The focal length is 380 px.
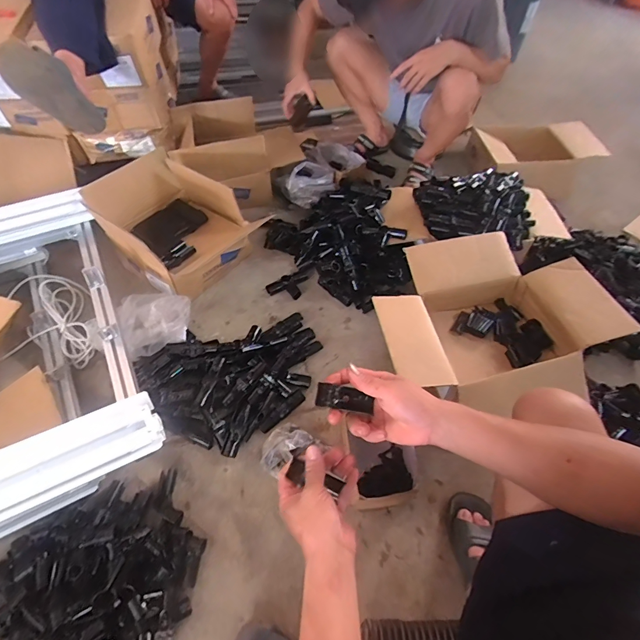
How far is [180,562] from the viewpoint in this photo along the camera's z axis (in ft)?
2.37

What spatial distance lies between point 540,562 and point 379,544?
373 millimetres

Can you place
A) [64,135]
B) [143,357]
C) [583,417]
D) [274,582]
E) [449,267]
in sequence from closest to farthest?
1. [583,417]
2. [274,582]
3. [143,357]
4. [449,267]
5. [64,135]

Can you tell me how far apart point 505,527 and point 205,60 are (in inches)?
72.71

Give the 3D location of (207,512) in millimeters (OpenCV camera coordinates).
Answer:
(-233, 400, 791)

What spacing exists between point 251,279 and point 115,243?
0.41 metres

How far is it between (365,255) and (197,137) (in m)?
0.86

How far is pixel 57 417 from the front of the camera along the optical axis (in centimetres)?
84.3

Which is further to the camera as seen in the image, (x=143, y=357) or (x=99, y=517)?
(x=143, y=357)

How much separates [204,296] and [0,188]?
0.76 meters

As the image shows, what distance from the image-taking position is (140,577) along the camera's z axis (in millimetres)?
688

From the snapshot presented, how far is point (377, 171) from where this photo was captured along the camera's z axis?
158.6 centimetres

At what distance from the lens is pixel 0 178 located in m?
1.20

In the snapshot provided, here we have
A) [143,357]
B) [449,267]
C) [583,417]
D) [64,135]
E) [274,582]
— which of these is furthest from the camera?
[64,135]

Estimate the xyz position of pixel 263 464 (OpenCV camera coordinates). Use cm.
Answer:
(-12.2, 31.5, 82.8)

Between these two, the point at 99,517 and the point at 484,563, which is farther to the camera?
the point at 99,517

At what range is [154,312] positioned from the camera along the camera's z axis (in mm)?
978

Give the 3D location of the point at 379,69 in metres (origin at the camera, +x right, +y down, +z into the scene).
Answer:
(0.228, -0.967, 1.467)

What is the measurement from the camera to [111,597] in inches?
26.16

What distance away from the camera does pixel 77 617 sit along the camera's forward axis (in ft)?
2.09

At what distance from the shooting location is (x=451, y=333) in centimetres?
104.5

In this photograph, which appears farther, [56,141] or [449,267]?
[56,141]

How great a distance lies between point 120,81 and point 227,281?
66.5 centimetres
